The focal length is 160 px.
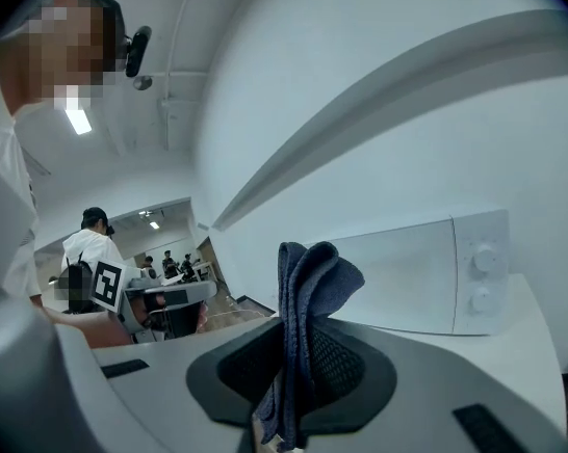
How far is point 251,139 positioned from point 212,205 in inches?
55.62

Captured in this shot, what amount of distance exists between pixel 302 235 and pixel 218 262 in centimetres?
230.8

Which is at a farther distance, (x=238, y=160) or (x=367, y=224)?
(x=238, y=160)

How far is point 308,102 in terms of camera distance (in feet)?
1.889

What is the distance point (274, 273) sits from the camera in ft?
5.149

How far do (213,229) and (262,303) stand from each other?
1.556 m

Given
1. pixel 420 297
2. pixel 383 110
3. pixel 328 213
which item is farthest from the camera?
pixel 328 213

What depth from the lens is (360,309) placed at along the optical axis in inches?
13.46

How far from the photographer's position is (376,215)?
632 millimetres

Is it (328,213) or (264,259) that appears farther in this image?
(264,259)

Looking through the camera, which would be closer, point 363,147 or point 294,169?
point 363,147

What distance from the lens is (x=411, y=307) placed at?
0.799ft

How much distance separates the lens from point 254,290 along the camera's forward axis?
88.56 inches

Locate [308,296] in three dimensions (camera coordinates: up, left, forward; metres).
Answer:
(-0.044, -0.015, 0.091)

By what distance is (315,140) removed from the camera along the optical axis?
786mm

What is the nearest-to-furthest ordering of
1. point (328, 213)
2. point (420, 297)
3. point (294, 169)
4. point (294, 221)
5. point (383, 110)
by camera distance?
point (420, 297) < point (383, 110) < point (328, 213) < point (294, 169) < point (294, 221)

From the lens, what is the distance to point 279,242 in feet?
4.349

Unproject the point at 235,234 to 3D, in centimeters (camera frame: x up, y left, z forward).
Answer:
(-10.5, 67.7, 215.8)

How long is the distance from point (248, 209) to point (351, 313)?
4.771 ft

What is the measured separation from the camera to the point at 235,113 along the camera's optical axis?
1.070 meters

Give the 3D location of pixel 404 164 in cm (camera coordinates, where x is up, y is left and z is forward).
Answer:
(24.5, -45.2, 48.8)

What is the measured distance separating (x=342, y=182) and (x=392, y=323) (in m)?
0.635

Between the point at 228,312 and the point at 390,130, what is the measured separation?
9.991 feet
